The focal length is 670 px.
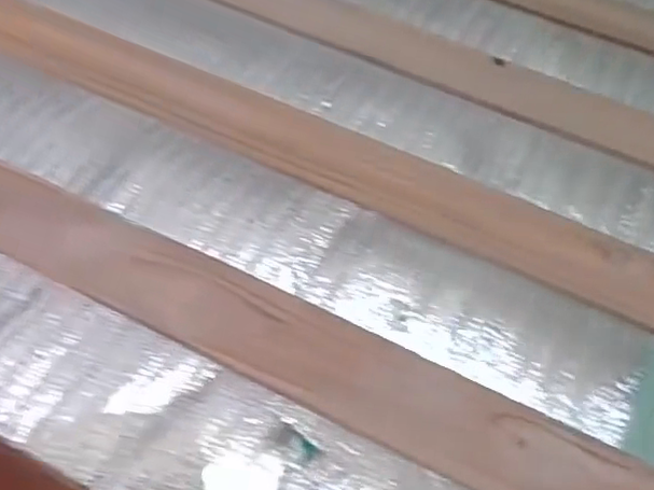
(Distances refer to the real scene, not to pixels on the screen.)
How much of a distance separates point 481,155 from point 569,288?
19.3 cm

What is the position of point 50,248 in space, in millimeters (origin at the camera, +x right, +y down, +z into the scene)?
(-248, 4, 651)

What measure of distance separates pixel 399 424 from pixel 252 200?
0.885 ft

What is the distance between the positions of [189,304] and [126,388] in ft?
0.287

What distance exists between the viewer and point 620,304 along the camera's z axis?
0.567 meters

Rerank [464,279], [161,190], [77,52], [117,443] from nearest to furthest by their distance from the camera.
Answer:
[117,443]
[464,279]
[161,190]
[77,52]

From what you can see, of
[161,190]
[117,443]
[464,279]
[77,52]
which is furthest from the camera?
[77,52]

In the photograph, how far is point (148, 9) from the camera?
914 millimetres

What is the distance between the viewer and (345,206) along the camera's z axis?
0.672 metres

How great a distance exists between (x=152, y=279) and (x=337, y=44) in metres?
0.386

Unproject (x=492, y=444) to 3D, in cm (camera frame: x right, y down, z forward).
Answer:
(13.0, 15.6, 50.4)

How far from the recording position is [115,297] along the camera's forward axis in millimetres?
621

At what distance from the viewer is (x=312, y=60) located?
84.3 cm

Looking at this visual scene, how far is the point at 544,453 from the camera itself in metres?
0.498

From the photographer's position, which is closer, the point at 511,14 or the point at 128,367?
the point at 128,367

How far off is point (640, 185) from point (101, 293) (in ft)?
1.735

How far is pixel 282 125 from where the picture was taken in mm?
744

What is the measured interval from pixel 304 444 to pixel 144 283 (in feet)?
0.702

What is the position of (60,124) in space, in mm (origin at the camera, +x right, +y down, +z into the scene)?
(-273, -125, 751)

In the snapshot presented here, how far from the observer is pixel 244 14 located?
0.864m

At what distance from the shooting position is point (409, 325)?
58.3 cm

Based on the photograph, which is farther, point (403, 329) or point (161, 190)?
point (161, 190)

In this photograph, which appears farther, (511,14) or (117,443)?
(511,14)
